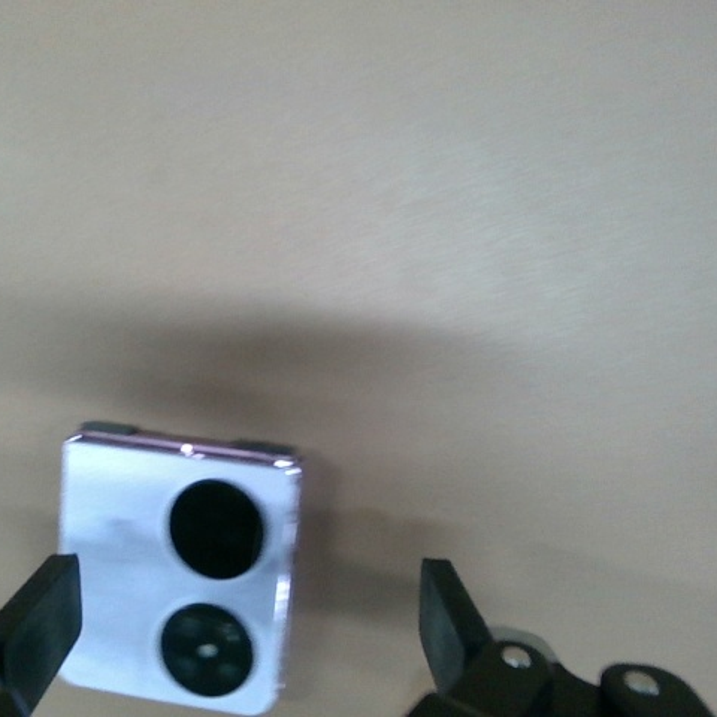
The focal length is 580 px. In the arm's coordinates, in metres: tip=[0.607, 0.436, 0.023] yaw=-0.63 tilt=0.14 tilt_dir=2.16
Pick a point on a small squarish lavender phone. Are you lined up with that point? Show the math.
Small squarish lavender phone: at (181, 575)
Spot straight below the gripper: (263, 553)
Offset right in the image ≈ -0.027 m
Offset up in the image ≈ -0.009 m
Image right, in the arm's axes = (cos(yaw), sin(yaw)) = (cos(-0.63), sin(-0.63)) = (0.808, -0.589)
Image up, in the arm's axes = (-sin(yaw), cos(yaw)) = (0.589, 0.808)
Move = offset right × image right + offset up × image up = -0.027 × (0.808, -0.589) + (-0.009) × (0.589, 0.808) = (-0.027, 0.009) m
Target = tip + move = (0.607, 0.436) + (-0.027, 0.009) = (0.580, 0.445) m
Length of the move = √((-0.027)² + 0.009²) = 0.028 m
Lined up (within 0.02 m)? 0.028 ≥ 0.02, so no
